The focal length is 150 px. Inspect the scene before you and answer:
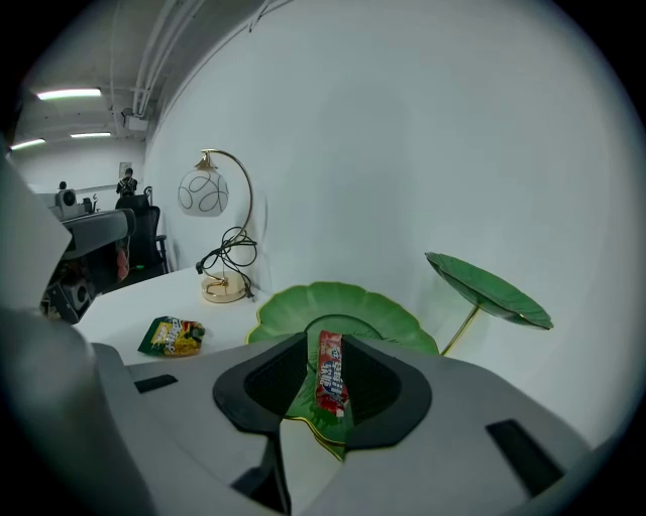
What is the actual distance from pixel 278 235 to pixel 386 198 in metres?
0.285

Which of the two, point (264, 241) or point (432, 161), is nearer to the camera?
point (432, 161)

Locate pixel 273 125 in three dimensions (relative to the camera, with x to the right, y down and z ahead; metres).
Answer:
(-0.142, -0.376, 0.330)

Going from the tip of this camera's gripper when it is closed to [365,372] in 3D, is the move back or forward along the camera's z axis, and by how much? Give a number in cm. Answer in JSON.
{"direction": "back", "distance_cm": 3.0}

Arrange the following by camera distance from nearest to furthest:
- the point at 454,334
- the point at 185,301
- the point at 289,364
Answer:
the point at 289,364 < the point at 454,334 < the point at 185,301

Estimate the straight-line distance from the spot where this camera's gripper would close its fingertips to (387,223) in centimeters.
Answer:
24.4

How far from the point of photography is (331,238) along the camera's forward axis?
334 mm

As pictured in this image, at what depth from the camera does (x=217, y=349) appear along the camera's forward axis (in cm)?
26.2

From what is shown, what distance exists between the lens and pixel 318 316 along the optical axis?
19.2 centimetres

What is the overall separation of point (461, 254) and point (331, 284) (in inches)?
9.56

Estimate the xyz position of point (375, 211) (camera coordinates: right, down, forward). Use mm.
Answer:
(100, -95, 278)

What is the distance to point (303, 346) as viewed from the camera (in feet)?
0.323

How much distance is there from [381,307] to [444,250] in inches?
6.42

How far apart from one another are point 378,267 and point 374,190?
0.152m

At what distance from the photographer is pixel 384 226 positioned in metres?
0.278

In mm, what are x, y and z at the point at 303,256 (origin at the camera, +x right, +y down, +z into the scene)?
(-53, -10, 382)

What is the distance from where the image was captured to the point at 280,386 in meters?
0.070

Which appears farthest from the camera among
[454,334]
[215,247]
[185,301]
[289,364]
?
[215,247]

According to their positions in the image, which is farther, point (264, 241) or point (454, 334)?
point (264, 241)

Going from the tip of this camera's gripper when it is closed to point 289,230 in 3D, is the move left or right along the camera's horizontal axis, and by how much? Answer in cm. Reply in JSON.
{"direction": "left", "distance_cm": 8.3}

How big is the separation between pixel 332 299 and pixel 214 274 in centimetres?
44.4

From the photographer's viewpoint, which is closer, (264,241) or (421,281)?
(421,281)

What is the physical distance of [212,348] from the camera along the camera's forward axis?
0.854 ft

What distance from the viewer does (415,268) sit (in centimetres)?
26.8

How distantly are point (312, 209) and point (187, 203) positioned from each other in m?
0.296

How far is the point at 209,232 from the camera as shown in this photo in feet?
1.914

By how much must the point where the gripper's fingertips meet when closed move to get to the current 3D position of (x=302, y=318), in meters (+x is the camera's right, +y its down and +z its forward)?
(-0.020, 0.019, 0.073)
